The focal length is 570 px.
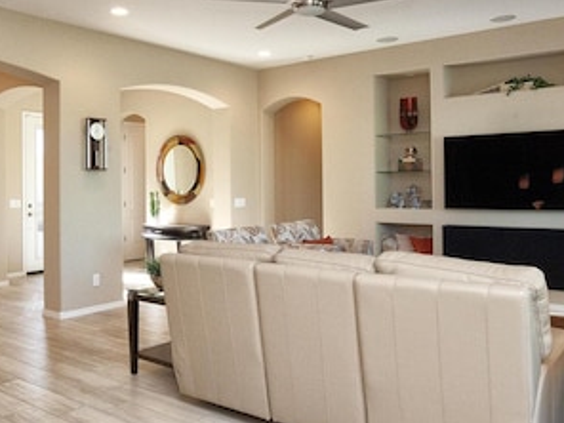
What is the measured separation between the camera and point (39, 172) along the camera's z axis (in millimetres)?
8775

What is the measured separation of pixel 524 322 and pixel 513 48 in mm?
4669

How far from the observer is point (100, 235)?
607 cm

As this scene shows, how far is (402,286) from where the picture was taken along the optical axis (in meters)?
2.44

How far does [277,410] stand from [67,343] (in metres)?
2.53

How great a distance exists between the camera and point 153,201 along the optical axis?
30.9 feet

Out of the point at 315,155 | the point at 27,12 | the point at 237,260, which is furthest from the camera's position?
the point at 315,155

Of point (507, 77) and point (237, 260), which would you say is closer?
point (237, 260)

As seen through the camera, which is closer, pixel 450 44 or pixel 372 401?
pixel 372 401

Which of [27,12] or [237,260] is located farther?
[27,12]

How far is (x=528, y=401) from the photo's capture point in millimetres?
2271

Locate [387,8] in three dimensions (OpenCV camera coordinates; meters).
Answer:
(0.98, -1.90, 5.21)

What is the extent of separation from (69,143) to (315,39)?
115 inches

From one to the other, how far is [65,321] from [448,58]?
5015mm

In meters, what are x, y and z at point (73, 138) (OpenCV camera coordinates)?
(-2.15, -0.76, 5.72)

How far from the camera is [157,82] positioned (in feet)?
21.7

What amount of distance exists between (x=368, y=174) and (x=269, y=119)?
76.0 inches

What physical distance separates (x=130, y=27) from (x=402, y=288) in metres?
4.49

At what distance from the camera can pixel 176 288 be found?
11.0ft

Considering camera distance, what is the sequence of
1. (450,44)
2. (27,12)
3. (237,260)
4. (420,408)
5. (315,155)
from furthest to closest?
1. (315,155)
2. (450,44)
3. (27,12)
4. (237,260)
5. (420,408)

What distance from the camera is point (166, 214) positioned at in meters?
9.16

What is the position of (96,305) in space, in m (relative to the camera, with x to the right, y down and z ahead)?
(-1.99, 0.99, 6.08)

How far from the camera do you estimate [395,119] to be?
7.32 metres
